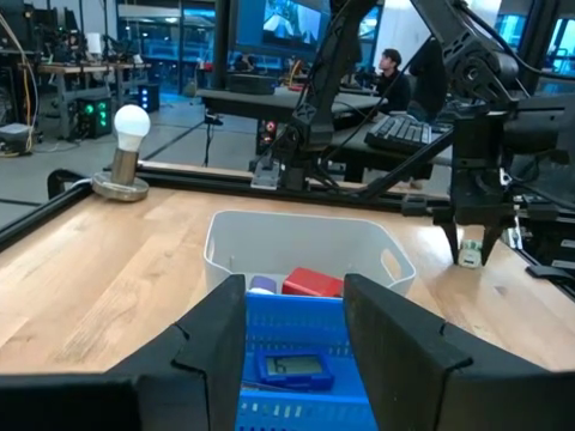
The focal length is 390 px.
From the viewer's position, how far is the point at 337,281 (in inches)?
16.83

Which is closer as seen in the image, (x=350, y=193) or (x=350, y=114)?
(x=350, y=193)

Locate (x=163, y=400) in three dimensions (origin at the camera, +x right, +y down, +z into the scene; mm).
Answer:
(-14, 21, 42)

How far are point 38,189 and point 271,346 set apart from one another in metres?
3.152

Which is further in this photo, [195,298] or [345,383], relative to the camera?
[195,298]

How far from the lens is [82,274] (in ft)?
1.410

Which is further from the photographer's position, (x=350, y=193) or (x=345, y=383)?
(x=350, y=193)

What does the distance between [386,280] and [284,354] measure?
146 millimetres

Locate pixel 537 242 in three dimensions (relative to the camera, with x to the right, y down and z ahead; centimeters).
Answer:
(46.7, 5.1, 76.3)

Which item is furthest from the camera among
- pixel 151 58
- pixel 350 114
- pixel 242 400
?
pixel 151 58

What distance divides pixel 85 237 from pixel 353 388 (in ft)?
1.314

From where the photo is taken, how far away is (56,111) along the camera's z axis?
4.320m

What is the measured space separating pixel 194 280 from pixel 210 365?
40.3 cm

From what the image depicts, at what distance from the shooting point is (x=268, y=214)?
45.5 centimetres

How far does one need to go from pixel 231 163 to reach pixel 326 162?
8.851 feet

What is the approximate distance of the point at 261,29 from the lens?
1099 millimetres

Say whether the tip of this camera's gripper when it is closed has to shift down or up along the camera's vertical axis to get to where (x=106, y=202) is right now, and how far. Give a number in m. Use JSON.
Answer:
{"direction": "up", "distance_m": 0.042}

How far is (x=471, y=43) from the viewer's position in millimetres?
470

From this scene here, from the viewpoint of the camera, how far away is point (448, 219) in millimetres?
546

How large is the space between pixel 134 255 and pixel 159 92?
5347 mm

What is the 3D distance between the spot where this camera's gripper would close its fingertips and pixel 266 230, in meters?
0.351

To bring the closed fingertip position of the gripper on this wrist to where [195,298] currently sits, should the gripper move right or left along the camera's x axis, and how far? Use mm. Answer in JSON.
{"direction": "left", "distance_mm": 102}

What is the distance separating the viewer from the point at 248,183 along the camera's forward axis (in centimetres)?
77.2

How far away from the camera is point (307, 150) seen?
0.731 m

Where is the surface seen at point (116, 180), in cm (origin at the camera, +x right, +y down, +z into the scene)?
(-29.6, -6.1, 65.1)

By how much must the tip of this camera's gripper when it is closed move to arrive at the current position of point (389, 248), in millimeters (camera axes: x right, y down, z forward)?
(107, 15, 313)

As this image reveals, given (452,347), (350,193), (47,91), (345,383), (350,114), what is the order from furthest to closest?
(47,91) → (350,114) → (350,193) → (345,383) → (452,347)
